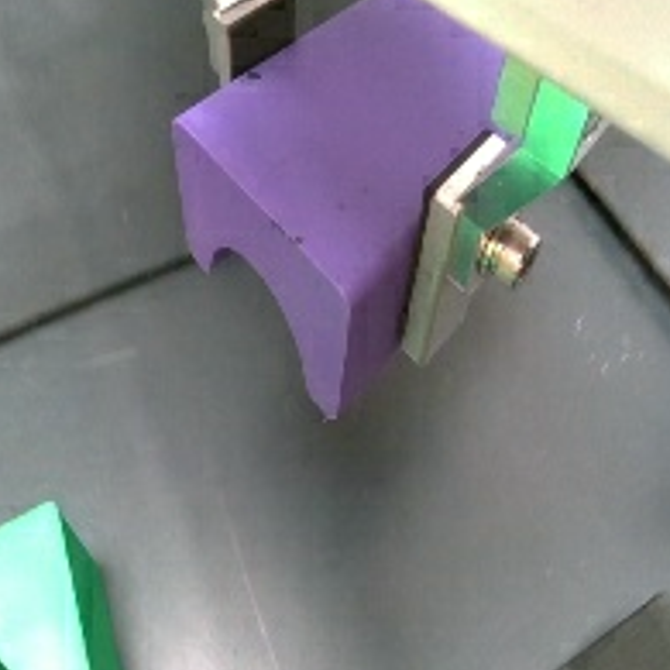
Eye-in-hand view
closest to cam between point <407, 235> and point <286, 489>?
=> Point <407, 235>
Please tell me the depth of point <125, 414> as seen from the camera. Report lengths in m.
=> 0.25 m
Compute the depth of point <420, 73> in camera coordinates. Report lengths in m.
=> 0.16 m
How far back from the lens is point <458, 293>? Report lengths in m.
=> 0.14 m
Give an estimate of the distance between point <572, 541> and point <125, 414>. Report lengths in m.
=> 0.20 m
